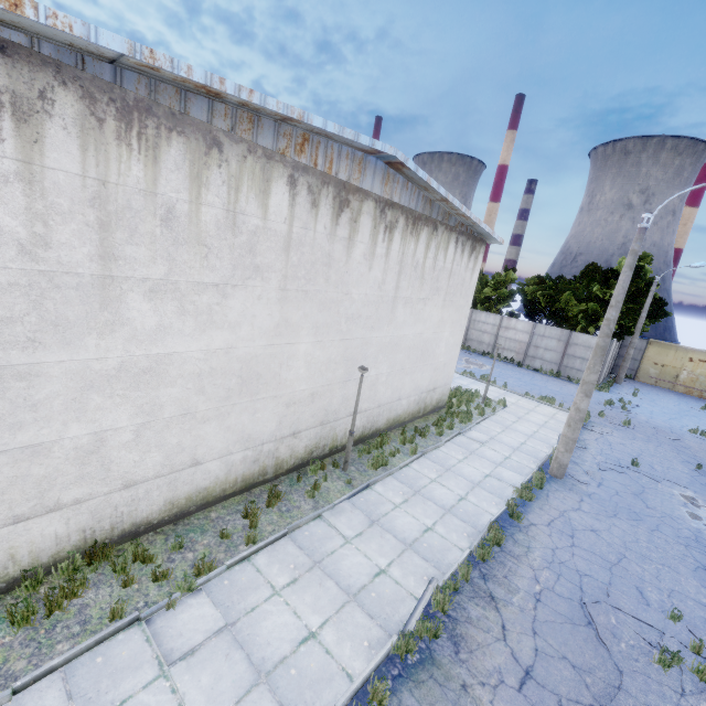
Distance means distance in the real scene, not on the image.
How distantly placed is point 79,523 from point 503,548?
9125 mm

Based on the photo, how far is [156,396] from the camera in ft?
22.0

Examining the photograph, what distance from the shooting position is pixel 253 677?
525 cm

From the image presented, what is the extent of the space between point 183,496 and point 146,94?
752 cm

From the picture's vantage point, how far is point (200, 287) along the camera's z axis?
22.1 feet

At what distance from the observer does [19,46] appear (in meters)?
4.27

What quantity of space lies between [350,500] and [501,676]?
4.68 m

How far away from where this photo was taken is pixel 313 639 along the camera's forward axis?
5.93 metres

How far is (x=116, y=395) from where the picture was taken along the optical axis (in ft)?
20.3

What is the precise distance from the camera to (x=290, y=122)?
686 centimetres

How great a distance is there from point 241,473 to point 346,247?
21.0ft

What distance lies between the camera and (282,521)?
8391 mm

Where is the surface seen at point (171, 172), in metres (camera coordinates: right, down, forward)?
(-3.00, -2.98, 5.83)

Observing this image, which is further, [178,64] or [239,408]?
[239,408]

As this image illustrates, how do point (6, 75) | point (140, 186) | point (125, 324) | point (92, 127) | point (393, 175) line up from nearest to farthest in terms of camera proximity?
1. point (6, 75)
2. point (92, 127)
3. point (140, 186)
4. point (125, 324)
5. point (393, 175)

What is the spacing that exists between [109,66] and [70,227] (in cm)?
229

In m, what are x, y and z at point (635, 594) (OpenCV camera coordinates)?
(6.44, 5.48, 8.03)

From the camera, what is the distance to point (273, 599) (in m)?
6.48

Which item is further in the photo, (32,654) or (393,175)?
(393,175)

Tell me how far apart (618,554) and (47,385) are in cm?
1312

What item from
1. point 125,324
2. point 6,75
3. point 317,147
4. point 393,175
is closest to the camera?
point 6,75

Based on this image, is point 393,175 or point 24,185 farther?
point 393,175

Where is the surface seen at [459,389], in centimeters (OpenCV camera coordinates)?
(610, 212, 2022)
